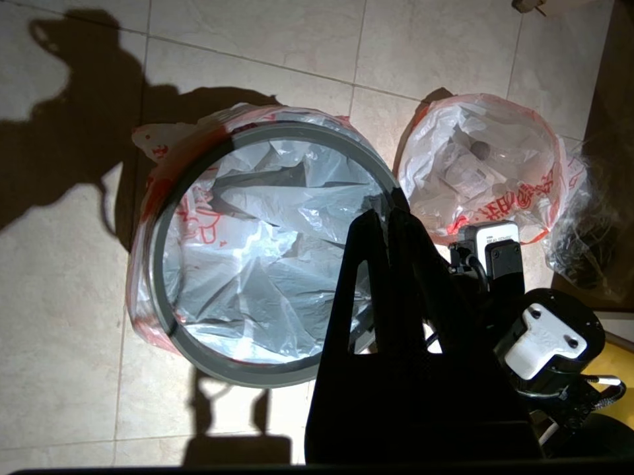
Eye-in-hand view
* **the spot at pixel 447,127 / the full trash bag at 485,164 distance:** 8.8cm
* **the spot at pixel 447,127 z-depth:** 70.8cm
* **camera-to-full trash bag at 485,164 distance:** 69.5cm
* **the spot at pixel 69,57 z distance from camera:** 59.8cm
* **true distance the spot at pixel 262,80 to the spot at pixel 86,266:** 38.0cm
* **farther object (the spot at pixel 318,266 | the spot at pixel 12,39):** The spot at pixel 12,39
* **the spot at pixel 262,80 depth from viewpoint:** 66.9cm
